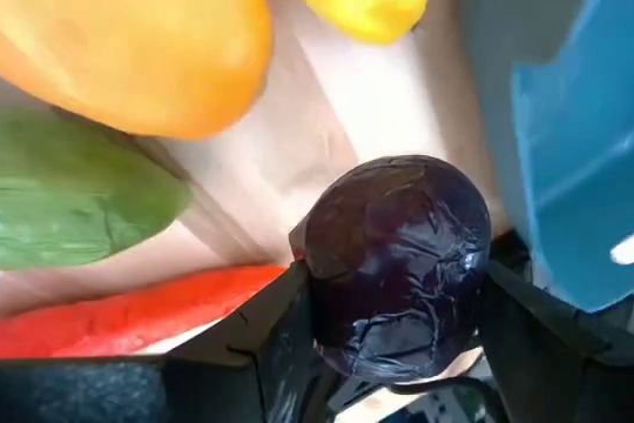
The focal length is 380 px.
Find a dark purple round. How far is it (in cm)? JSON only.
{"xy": [395, 264], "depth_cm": 8.7}
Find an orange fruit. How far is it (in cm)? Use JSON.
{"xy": [130, 59], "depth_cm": 9.0}
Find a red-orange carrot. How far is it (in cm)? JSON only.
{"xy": [95, 323], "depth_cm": 17.1}
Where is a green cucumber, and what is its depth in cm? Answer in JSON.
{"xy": [60, 206], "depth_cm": 11.9}
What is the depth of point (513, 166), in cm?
17.1
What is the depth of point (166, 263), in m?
0.19
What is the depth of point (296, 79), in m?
0.16
